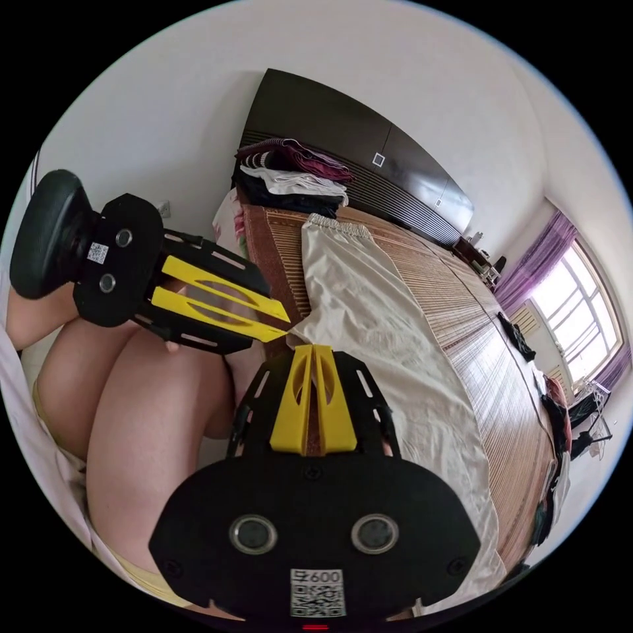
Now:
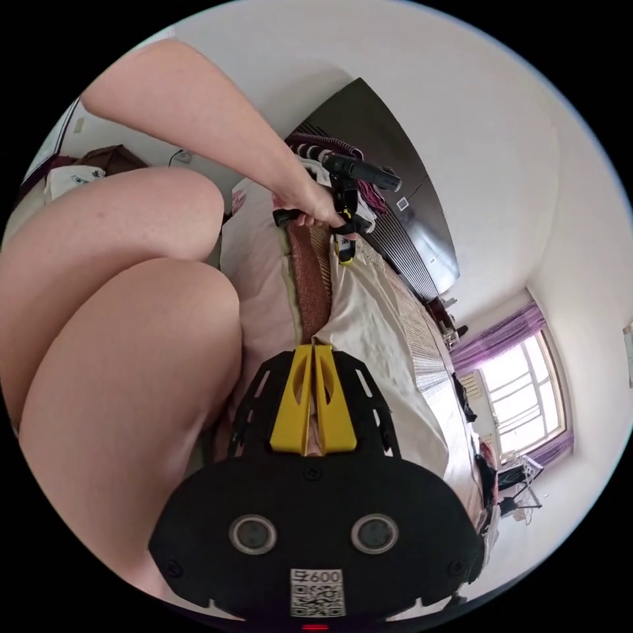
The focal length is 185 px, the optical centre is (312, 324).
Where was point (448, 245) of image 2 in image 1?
[448, 180]
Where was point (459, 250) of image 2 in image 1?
[462, 182]
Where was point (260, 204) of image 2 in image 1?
[227, 244]
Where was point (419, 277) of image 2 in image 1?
[433, 224]
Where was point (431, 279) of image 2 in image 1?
[447, 222]
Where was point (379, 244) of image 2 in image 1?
[376, 208]
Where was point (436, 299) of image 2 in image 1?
[461, 239]
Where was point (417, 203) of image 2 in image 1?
[394, 152]
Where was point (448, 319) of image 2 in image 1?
[480, 256]
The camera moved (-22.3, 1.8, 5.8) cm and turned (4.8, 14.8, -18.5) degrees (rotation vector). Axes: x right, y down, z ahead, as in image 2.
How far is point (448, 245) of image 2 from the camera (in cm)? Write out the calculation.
Match in image 1: (448, 180)
Lens distortion: too large to triangulate
Depth ≈ 235.4 cm
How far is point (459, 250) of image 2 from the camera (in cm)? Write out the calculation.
Match in image 1: (462, 182)
Lens distortion: too large to triangulate
Depth ≈ 256.3 cm
